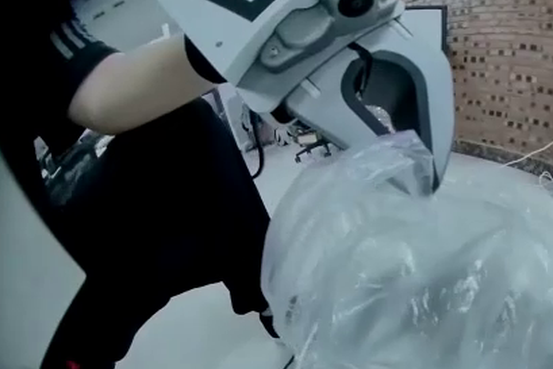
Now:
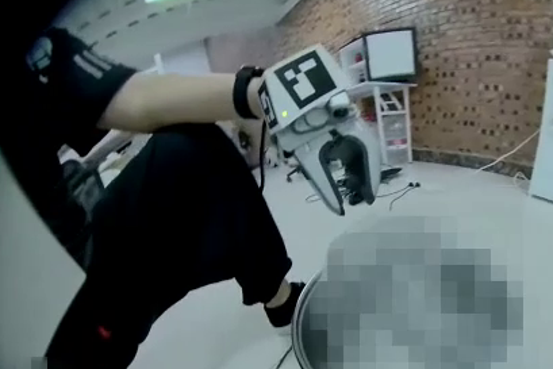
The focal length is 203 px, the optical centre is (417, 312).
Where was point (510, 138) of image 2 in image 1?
[538, 134]
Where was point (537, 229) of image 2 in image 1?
out of view
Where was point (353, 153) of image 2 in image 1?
moved
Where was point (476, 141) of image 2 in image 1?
[501, 133]
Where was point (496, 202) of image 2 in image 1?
[521, 202]
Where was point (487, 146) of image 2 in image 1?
[512, 140]
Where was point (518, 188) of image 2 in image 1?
[543, 189]
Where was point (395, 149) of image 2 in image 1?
hidden
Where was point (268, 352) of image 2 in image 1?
[266, 364]
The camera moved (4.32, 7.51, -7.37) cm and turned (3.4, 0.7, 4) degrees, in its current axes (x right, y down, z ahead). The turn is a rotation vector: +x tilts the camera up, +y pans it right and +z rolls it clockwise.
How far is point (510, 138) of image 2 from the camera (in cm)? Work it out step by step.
Same point in image 1: (538, 134)
Lens distortion: too large to triangulate
Estimated depth: about 122.9 cm
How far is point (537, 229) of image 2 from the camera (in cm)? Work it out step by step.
Same point in image 1: out of view, so can't triangulate
Estimated depth: about 85.9 cm
